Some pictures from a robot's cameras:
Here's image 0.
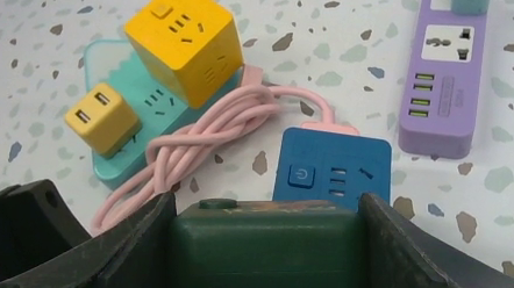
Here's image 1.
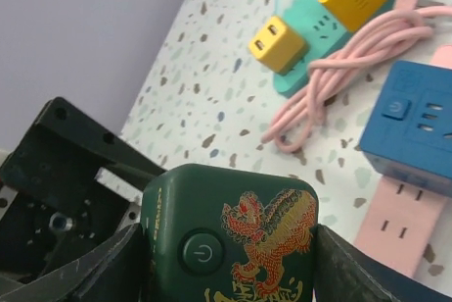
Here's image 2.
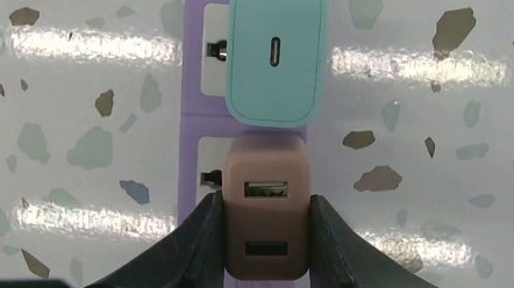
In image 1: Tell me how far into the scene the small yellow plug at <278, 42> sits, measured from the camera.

35.0cm.

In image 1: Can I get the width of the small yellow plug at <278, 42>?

4.8cm.

